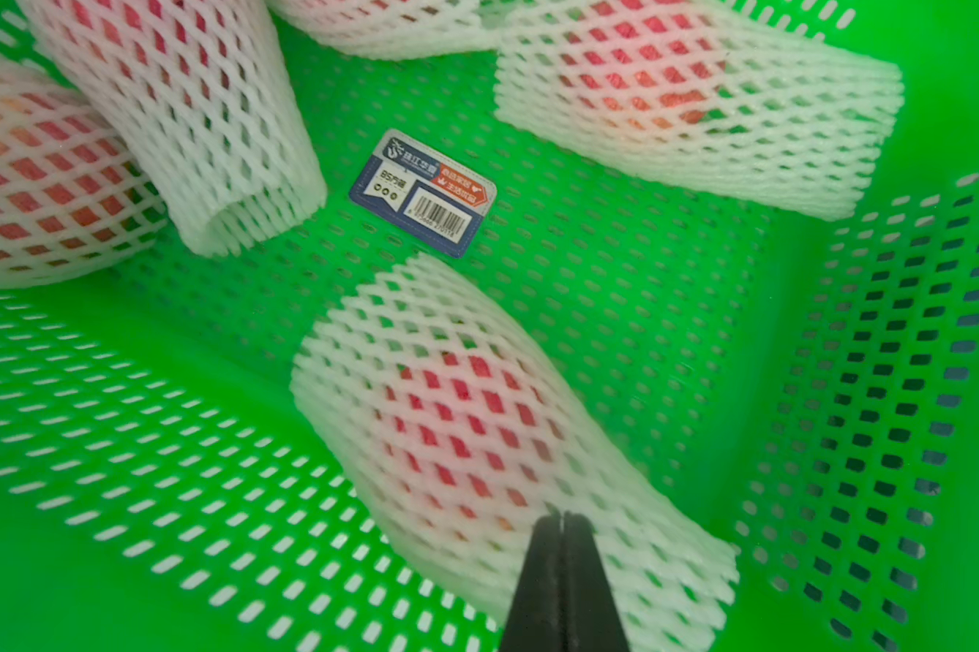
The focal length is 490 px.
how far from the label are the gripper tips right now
around 15.1 cm
